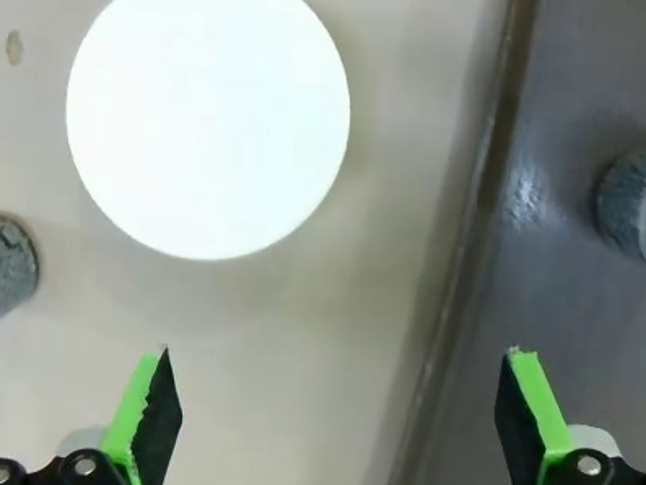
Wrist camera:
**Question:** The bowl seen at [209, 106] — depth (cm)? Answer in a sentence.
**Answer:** The camera sees the bowl seen at [209, 106] at a depth of 21.4 centimeters.

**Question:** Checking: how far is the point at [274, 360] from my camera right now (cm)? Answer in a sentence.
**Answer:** The range from the camera to the point at [274, 360] is 29.0 centimeters.

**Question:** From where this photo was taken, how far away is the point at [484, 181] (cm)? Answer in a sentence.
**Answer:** The z-distance from the camera to the point at [484, 181] is 26.0 centimeters.

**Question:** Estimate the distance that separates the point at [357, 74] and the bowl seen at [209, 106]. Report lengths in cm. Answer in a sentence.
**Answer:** A string stretched from the point at [357, 74] to the bowl seen at [209, 106] would measure 7.7 centimeters.

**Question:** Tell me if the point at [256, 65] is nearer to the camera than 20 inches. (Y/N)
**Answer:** Y

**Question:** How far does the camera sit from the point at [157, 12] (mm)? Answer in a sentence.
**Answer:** The distance from the camera to the point at [157, 12] is 208 millimeters.

